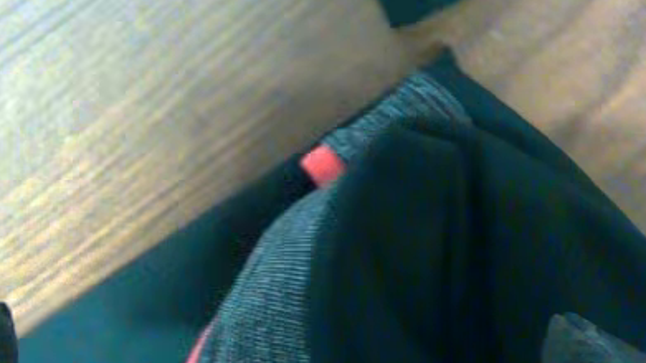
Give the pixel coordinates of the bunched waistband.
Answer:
[285,274]

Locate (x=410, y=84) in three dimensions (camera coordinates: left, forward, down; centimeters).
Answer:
(-2.8, 17.7, -3.2)

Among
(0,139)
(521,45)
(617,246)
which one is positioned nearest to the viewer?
(617,246)

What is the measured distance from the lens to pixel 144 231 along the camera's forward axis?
0.637ft

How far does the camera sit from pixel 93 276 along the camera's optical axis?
0.638ft

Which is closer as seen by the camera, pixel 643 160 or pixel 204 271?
pixel 643 160

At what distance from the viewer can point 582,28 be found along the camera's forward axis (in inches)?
6.78

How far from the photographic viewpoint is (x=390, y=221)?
0.497ft

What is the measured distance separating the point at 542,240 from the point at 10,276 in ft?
0.630

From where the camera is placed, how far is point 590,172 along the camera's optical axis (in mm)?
160

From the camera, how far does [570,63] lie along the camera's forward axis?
17.0 cm

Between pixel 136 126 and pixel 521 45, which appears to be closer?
pixel 521 45

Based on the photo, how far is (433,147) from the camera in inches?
6.27

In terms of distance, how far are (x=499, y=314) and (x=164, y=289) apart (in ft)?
0.355

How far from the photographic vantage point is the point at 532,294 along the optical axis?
5.83 inches

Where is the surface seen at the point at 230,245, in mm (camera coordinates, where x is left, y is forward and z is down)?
(32, 183, 22)

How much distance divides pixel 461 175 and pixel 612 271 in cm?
4.5

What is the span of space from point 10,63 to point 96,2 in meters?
0.051
